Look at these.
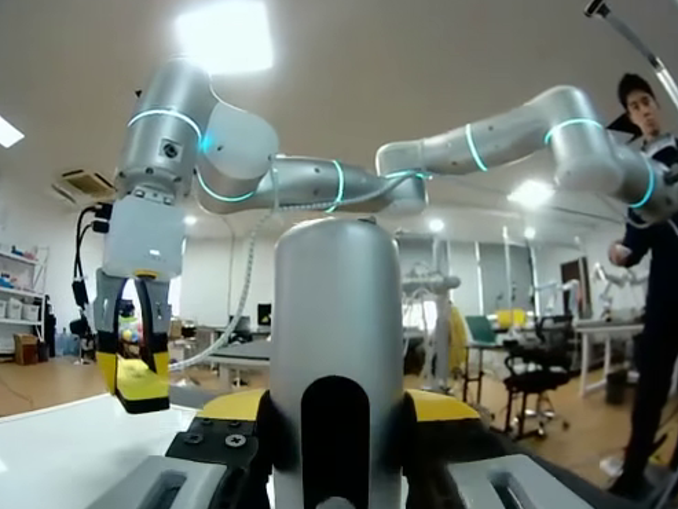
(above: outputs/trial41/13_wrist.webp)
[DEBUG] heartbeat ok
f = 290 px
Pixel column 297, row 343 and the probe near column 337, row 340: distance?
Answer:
1.3 cm
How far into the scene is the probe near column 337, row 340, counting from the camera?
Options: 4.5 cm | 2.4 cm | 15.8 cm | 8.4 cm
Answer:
8.4 cm
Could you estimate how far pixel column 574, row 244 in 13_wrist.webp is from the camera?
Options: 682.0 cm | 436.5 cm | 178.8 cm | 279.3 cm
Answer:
436.5 cm
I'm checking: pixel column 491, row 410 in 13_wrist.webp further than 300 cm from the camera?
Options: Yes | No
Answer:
No
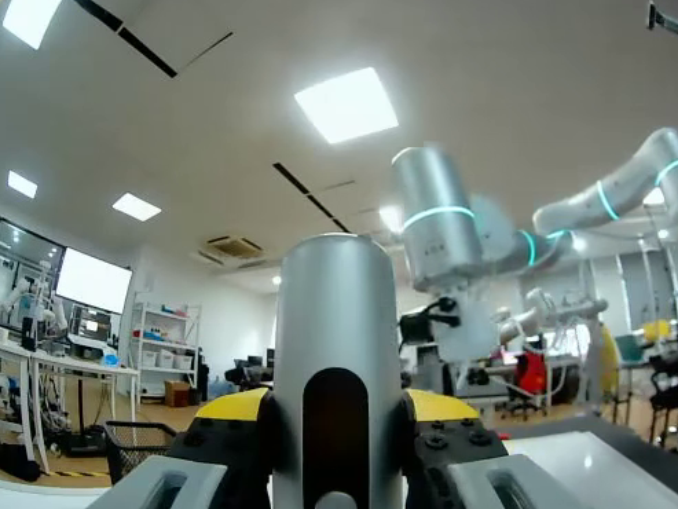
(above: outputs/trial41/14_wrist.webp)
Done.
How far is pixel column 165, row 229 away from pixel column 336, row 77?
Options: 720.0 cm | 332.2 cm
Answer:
332.2 cm
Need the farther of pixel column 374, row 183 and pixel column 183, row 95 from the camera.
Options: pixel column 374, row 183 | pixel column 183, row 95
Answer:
pixel column 374, row 183
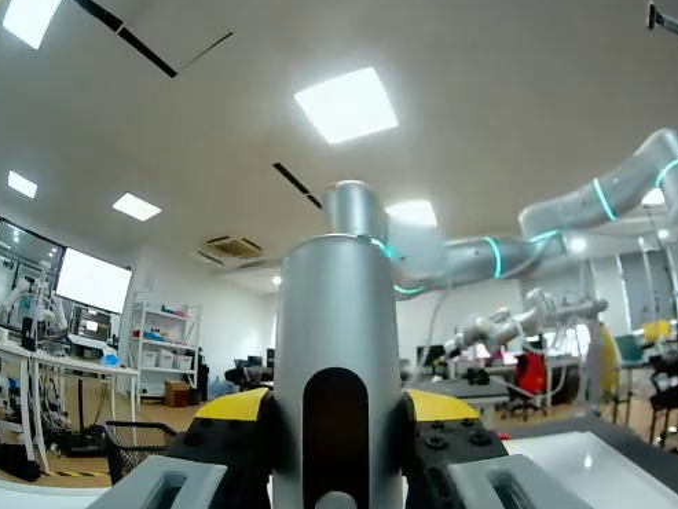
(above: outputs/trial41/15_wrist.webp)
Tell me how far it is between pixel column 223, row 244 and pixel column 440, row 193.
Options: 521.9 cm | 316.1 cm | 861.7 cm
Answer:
316.1 cm
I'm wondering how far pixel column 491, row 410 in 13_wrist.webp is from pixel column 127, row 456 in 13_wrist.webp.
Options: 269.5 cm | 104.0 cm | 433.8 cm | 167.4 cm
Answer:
269.5 cm
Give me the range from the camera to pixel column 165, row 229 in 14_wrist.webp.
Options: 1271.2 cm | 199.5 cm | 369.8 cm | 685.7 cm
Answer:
369.8 cm
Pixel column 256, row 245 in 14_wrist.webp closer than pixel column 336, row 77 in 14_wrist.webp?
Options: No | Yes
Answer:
No
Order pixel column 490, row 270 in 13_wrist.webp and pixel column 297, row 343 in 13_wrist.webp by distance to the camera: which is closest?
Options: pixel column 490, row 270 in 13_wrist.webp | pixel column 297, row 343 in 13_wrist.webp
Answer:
pixel column 297, row 343 in 13_wrist.webp
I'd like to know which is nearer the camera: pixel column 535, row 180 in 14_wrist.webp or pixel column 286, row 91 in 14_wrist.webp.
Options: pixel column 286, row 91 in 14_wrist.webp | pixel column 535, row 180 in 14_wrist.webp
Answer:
pixel column 286, row 91 in 14_wrist.webp
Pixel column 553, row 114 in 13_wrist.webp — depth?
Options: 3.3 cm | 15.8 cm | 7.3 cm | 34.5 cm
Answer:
34.5 cm
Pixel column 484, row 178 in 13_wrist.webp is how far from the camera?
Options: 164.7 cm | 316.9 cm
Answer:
316.9 cm
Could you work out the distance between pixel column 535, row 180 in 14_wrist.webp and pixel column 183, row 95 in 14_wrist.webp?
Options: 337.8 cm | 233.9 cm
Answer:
337.8 cm
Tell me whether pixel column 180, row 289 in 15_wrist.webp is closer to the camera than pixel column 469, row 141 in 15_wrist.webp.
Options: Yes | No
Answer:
No
